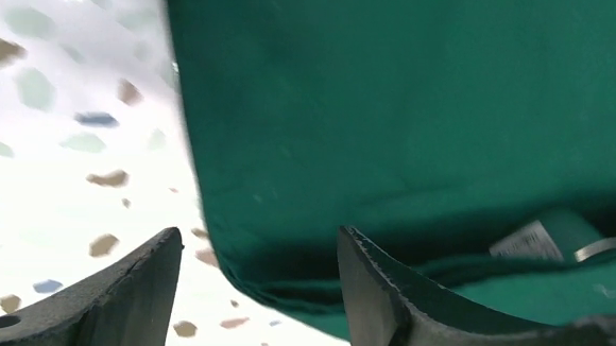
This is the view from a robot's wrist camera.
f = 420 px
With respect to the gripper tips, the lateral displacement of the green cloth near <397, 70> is 2.5 inches to the right.
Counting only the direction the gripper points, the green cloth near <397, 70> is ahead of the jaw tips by 3.3 inches.
